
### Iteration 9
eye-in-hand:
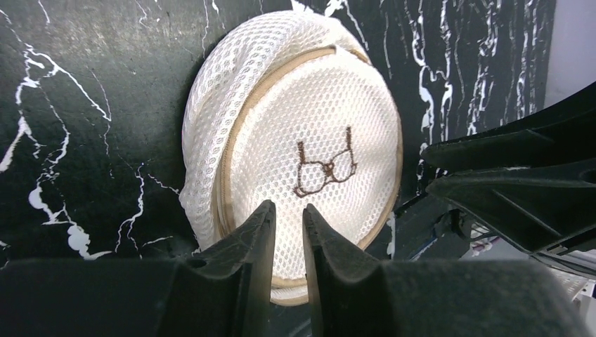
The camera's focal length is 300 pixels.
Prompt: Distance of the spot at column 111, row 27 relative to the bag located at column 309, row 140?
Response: 4.7 inches

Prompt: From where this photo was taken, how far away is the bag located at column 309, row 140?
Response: 7.6 inches

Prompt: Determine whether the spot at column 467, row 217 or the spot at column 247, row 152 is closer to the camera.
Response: the spot at column 247, row 152

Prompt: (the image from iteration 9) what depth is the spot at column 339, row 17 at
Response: 8.8 inches


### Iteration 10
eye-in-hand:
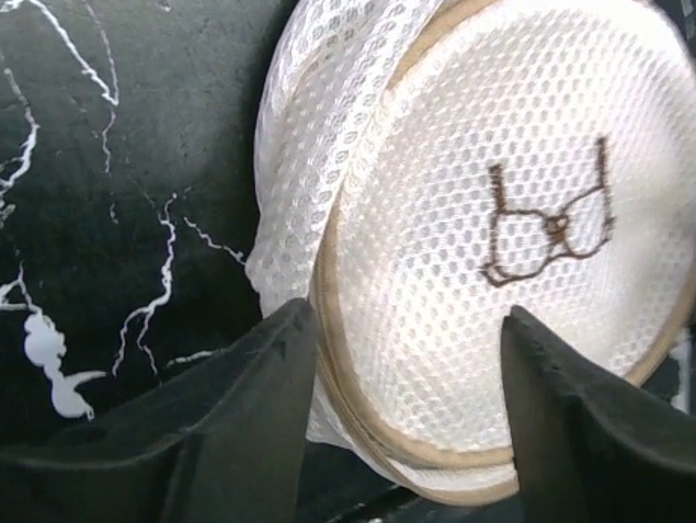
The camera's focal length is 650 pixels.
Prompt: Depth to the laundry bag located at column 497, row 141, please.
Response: 7.3 inches

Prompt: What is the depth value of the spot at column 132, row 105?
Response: 6.4 inches

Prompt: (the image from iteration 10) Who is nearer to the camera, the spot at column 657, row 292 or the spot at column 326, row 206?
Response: the spot at column 326, row 206

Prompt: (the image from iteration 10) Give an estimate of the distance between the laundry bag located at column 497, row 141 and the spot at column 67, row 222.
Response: 4.6 inches

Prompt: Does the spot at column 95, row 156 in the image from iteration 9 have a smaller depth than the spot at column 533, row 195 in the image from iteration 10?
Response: yes

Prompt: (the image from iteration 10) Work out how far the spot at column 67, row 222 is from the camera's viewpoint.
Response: 6.4 inches

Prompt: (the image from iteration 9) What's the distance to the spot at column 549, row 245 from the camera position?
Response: 7.4 inches

